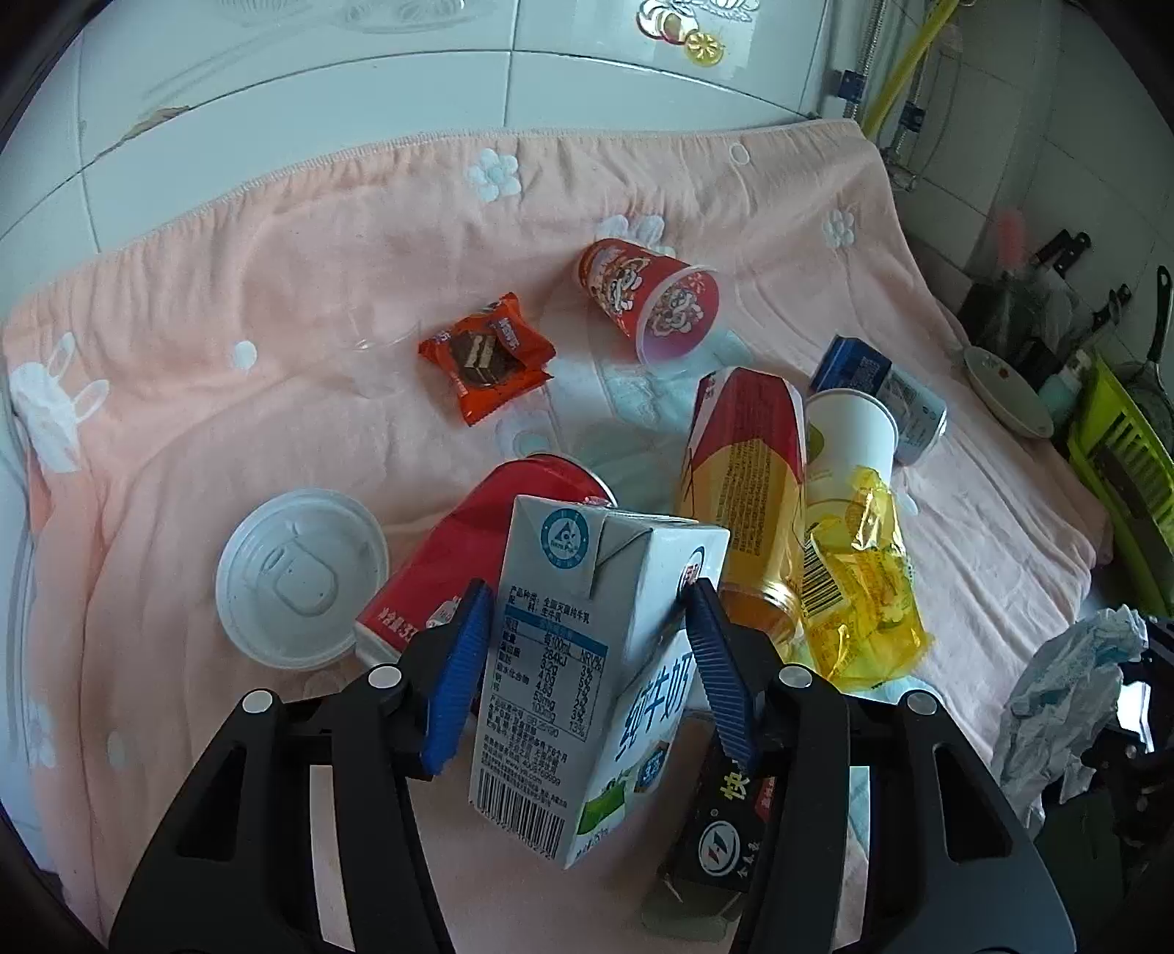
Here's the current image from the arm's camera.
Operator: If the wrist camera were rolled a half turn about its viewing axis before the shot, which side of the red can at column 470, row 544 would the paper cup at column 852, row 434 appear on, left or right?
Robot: Left.
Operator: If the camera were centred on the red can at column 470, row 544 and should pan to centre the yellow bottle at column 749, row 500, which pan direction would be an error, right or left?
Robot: Left.
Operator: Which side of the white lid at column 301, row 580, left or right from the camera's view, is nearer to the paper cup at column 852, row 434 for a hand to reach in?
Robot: Right.
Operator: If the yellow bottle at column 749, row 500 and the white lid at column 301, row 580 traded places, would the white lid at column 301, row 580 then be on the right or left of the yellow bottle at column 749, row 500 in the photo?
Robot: Right.
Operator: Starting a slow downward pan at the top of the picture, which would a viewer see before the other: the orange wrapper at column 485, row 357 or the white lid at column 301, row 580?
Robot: The orange wrapper.
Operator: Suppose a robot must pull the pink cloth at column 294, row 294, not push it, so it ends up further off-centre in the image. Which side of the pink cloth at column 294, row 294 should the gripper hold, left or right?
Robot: Left.
